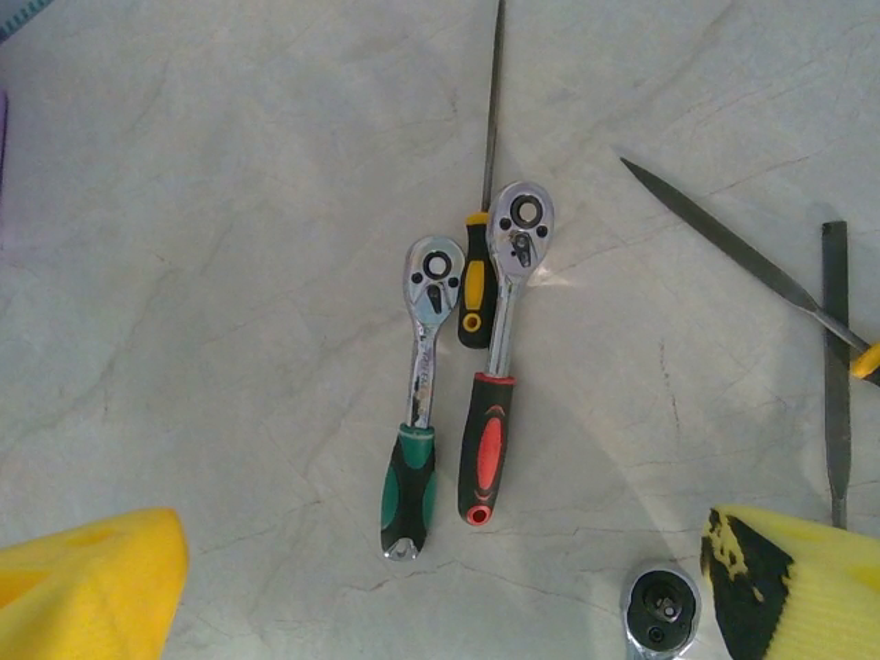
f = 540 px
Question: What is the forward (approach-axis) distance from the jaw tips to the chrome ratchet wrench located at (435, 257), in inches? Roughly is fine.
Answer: 6

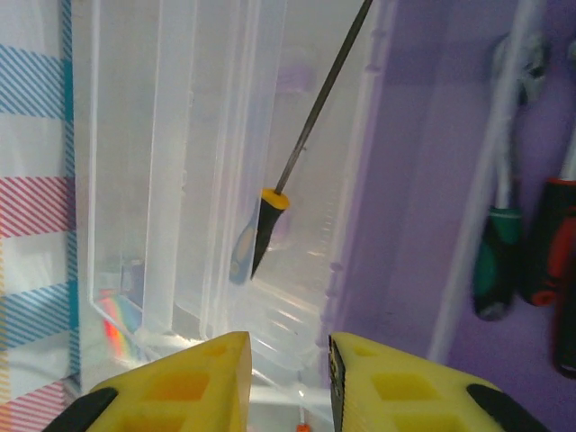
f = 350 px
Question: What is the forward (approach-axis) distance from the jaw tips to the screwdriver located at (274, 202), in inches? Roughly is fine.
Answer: 4

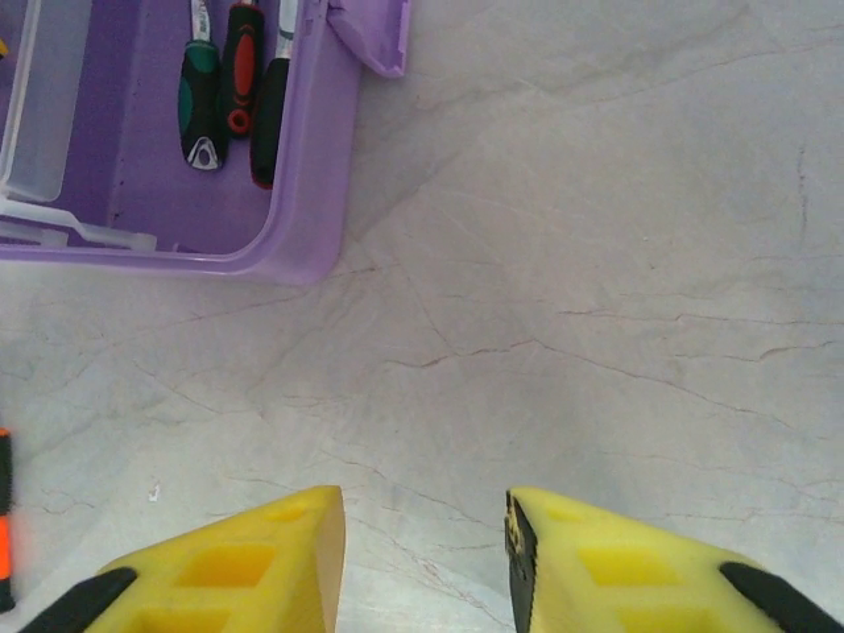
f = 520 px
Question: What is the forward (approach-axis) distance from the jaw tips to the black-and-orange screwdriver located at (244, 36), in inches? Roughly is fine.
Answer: 9

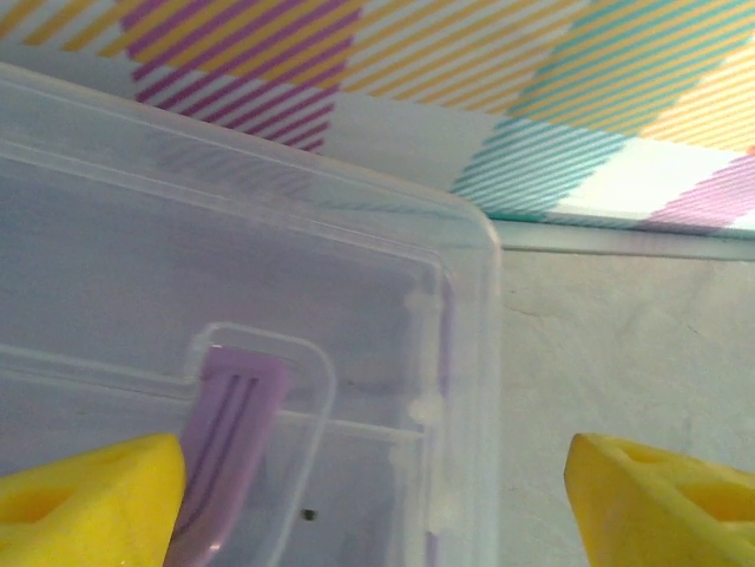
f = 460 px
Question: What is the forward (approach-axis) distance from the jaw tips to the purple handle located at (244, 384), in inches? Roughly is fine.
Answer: 1

